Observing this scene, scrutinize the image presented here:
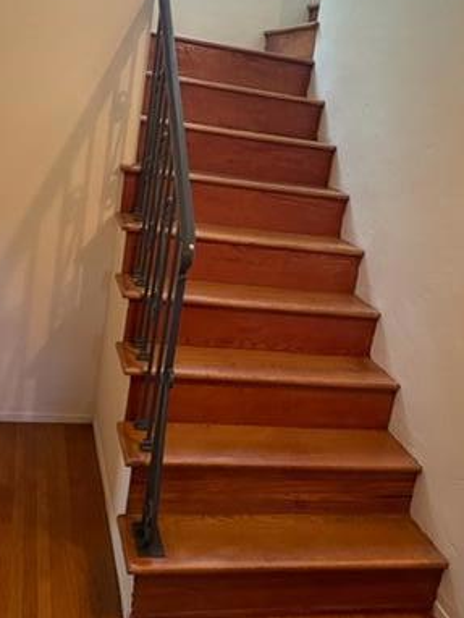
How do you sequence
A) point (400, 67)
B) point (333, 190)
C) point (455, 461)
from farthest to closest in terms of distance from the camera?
1. point (333, 190)
2. point (400, 67)
3. point (455, 461)

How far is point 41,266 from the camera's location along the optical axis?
9.20 ft

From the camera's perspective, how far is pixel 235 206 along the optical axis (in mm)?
2854

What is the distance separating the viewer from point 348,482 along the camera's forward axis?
7.47 feet

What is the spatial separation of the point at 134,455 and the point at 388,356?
3.34 feet

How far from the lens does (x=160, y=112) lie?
238 cm

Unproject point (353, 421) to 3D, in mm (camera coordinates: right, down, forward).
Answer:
(432, 398, 2491)

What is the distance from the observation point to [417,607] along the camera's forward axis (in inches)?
86.0

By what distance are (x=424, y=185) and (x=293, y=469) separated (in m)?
1.06

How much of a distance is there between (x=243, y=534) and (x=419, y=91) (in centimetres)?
163

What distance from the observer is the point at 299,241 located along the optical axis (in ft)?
9.19

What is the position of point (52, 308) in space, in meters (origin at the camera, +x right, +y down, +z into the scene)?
(-0.72, -0.01, 2.86)

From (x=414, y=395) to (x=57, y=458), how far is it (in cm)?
136

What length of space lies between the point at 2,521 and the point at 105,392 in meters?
0.64

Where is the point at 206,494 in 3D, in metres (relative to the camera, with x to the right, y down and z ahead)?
(-0.08, 0.57, 2.18)

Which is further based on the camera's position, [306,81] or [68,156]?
[306,81]

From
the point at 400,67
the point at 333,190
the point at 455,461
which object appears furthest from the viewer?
the point at 333,190

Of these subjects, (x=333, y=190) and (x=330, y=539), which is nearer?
(x=330, y=539)

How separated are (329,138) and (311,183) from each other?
26 centimetres

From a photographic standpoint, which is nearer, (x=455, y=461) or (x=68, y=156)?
(x=455, y=461)

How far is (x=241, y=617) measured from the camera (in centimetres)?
205

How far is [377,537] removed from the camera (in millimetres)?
2204

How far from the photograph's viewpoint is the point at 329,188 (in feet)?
10.4
